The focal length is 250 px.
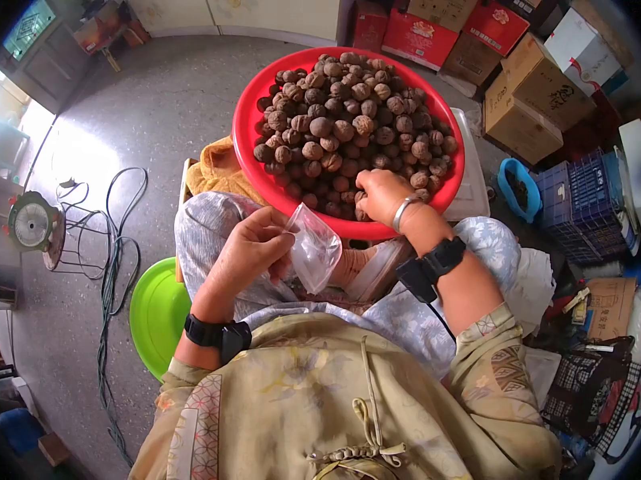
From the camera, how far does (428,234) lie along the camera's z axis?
0.303 meters

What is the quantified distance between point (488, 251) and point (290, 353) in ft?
1.055

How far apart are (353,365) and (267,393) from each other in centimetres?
10.4

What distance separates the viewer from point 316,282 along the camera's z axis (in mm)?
303

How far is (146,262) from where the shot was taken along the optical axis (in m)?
0.901

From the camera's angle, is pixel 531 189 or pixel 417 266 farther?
pixel 531 189

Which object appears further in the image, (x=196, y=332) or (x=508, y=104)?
(x=508, y=104)

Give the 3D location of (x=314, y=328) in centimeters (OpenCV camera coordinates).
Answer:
(-0.9, 13.2, 35.0)

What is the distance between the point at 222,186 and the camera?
53.4 cm

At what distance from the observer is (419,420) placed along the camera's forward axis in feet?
0.574

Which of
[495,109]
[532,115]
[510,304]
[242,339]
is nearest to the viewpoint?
[242,339]

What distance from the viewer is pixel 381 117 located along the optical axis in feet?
1.374

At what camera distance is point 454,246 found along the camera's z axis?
0.289 m

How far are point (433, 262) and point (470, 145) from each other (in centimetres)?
56.2

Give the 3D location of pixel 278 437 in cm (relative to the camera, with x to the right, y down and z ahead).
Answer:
(-3.7, 17.4, 16.4)

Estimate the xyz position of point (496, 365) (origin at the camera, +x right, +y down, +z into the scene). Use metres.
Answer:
(0.212, 0.150, 0.212)

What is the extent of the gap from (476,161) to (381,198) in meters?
0.504

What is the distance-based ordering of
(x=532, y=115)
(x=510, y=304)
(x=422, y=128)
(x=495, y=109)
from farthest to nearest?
(x=495, y=109) > (x=532, y=115) > (x=510, y=304) > (x=422, y=128)

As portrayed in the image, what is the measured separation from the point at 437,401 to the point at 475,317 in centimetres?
12.6

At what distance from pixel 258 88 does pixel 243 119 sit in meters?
0.094

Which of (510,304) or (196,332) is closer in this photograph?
(196,332)

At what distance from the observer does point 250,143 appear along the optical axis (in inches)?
16.87

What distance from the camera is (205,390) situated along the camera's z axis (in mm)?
195
